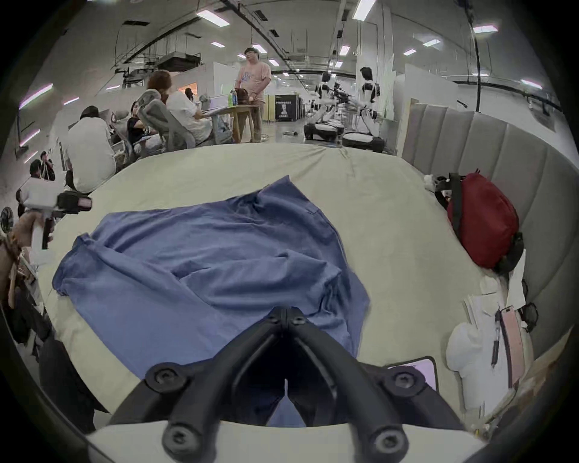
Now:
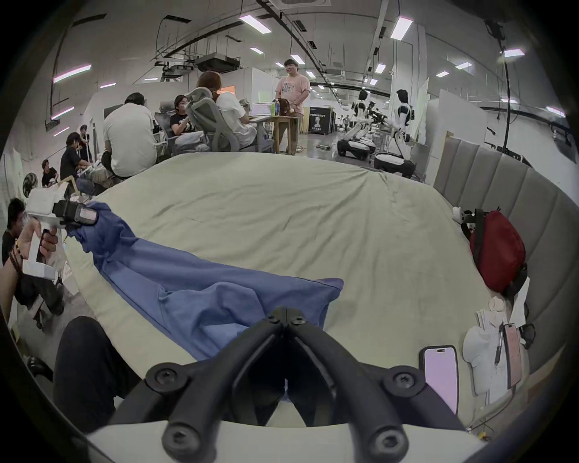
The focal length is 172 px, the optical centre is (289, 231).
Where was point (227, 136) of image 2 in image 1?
[182, 134]
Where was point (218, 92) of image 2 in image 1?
[167, 92]
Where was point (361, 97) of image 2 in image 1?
[324, 79]
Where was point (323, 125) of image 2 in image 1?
[290, 112]
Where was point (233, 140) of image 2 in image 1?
[188, 137]
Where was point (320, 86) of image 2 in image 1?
[285, 73]
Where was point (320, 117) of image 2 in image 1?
[286, 104]
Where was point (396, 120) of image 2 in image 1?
[361, 98]
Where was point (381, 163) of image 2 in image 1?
[350, 142]
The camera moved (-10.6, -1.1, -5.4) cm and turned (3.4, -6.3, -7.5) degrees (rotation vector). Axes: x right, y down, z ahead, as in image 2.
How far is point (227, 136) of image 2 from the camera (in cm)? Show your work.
Same point in image 1: (182, 134)
Lens distortion: too large to triangulate
Depth ~ 120.6 cm
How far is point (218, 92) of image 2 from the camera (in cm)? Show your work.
Same point in image 1: (167, 92)
Lens distortion: too large to triangulate
Depth ~ 90.3 cm
